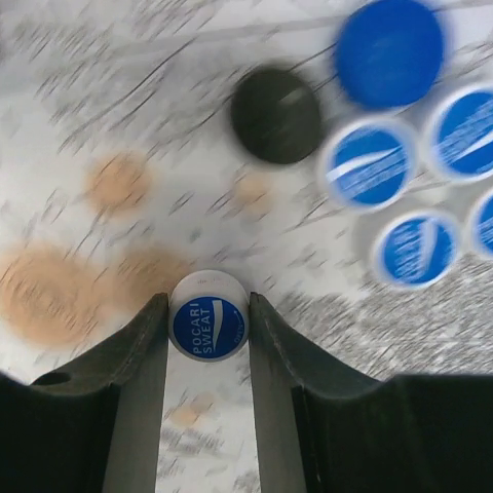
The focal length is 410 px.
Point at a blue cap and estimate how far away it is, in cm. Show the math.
Location: (390, 43)
Edges: (334, 54), (443, 54)
Apparent size = 443 - 334 = 109 px
Physical size ~ 3.0 cm
Depth = focal length * physical size / apparent size = 410 * 3.0 / 109 = 11.3 cm
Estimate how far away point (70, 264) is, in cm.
15.0
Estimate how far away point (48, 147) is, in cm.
13.3
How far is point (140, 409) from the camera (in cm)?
6.8
